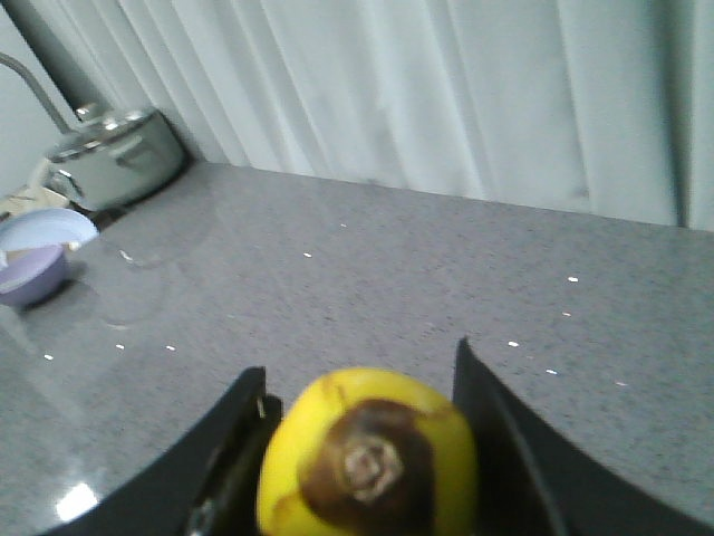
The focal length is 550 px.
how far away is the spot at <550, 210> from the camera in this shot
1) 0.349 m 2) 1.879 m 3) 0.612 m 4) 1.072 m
3) 0.612 m
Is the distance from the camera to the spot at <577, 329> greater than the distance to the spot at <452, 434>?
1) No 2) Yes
2) Yes
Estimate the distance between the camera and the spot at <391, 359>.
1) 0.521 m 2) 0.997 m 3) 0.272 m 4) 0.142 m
1) 0.521 m
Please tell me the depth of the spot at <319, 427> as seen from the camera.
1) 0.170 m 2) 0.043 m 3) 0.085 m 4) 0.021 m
3) 0.085 m
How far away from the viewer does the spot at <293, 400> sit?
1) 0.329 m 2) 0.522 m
2) 0.522 m
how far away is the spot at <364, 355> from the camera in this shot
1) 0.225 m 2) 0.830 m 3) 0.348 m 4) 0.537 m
4) 0.537 m
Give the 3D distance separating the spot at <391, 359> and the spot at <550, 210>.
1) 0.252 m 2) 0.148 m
1) 0.252 m
